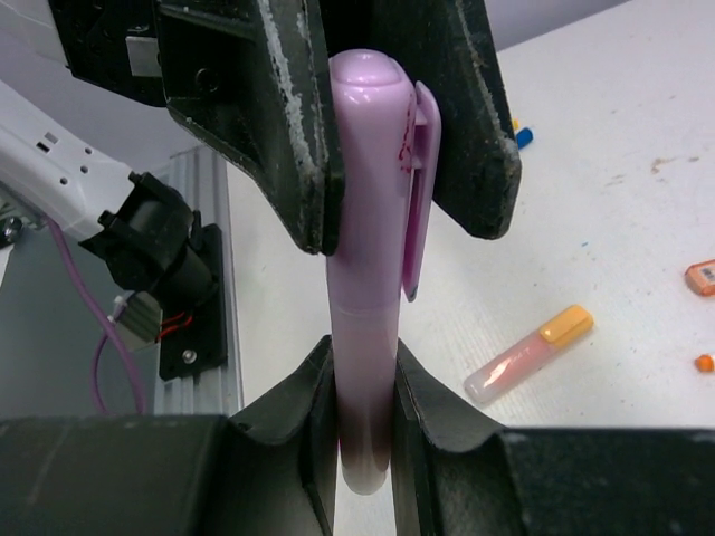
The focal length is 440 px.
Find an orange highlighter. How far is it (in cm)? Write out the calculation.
Location: (534, 351)
Endpoints: (470, 396), (589, 314)
Apparent size = sqrt((589 - 470)^2 + (396 - 314)^2) = 145 px
Actual size: about 11.7 cm
Distance = focal length * actual size / apparent size = 440 * 11.7 / 145 = 35.5 cm
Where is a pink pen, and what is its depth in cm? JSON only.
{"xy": [388, 117], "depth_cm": 6.1}
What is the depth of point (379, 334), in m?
0.089
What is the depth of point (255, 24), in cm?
5.9
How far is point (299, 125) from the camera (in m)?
0.053
